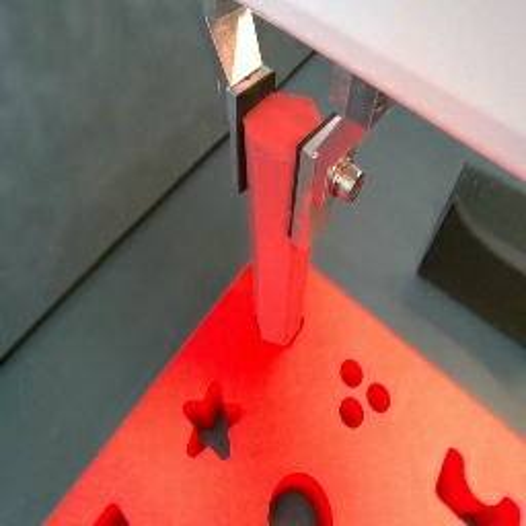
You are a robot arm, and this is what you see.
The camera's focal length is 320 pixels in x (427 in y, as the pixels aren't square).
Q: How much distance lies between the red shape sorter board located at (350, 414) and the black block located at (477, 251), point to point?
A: 14.9 cm.
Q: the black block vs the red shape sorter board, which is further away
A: The black block.
